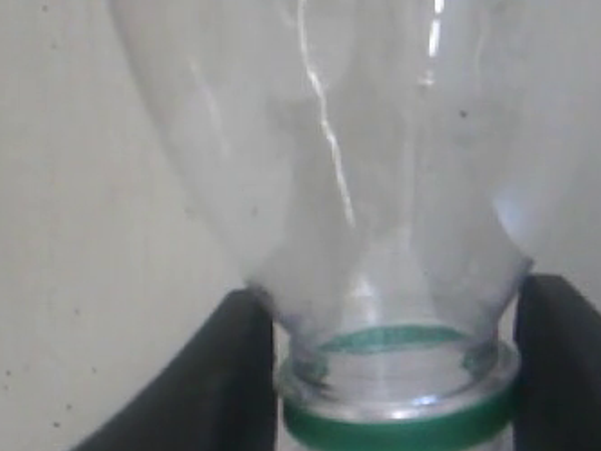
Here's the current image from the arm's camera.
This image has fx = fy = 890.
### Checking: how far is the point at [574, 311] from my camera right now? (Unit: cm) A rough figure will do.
Roughly 11 centimeters

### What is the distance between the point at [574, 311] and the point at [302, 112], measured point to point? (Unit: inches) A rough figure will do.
Roughly 2 inches

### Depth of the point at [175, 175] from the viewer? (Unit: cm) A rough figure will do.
Roughly 17 centimeters

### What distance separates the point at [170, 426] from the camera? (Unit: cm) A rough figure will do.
Roughly 9 centimeters

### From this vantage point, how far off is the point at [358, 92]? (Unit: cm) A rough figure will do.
Roughly 14 centimeters

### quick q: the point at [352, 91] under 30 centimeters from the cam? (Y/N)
Y

